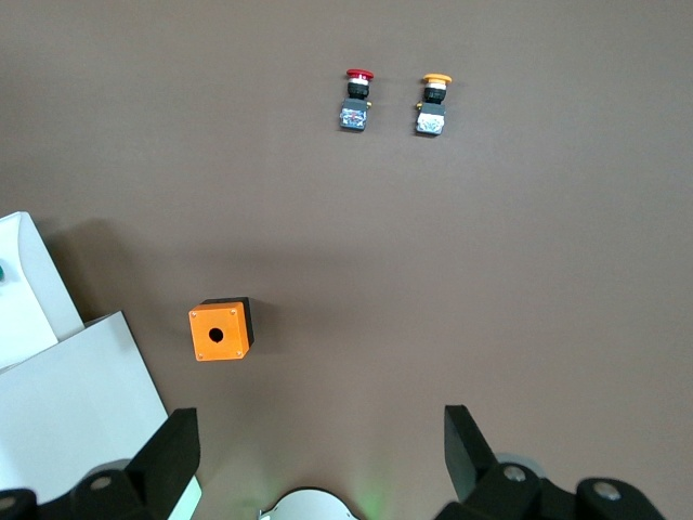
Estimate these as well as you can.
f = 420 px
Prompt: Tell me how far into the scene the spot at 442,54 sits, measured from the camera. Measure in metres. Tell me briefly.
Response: 0.582 m.

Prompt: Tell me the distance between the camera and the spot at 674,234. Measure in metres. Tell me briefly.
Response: About 0.612 m from the camera.

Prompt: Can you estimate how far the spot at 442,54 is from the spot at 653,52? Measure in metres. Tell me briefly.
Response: Roughly 0.287 m.

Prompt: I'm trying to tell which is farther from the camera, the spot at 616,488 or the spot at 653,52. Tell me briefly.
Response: The farther one is the spot at 653,52.

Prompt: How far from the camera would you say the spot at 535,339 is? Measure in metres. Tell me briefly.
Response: I'd estimate 0.653 m.

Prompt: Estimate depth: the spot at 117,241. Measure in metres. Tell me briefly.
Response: Maybe 0.656 m.

